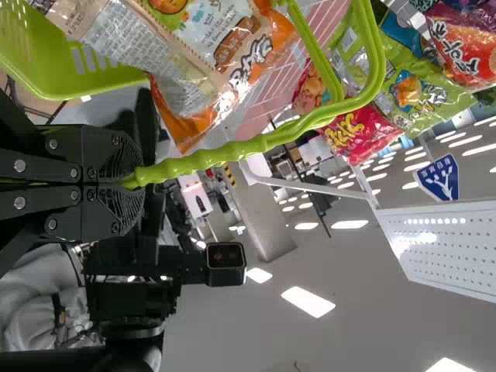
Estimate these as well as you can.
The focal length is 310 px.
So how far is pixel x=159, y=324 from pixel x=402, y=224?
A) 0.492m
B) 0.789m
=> A
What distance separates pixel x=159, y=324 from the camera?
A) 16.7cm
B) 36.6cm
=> B
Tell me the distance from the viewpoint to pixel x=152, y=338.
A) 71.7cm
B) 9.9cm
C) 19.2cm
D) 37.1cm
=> D
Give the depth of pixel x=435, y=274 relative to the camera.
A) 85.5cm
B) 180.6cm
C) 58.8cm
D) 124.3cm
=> C
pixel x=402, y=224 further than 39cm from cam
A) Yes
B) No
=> A
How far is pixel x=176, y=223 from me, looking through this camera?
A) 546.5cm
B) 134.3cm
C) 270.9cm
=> C
